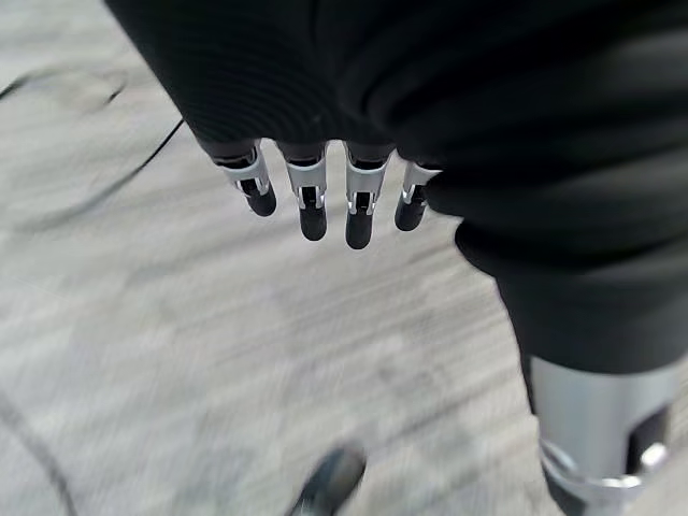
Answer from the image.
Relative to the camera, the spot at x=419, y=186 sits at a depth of 5.8 in.
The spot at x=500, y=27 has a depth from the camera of 1.5 in.
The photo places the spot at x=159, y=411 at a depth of 20.5 in.
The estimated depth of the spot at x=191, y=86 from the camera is 2.6 in.
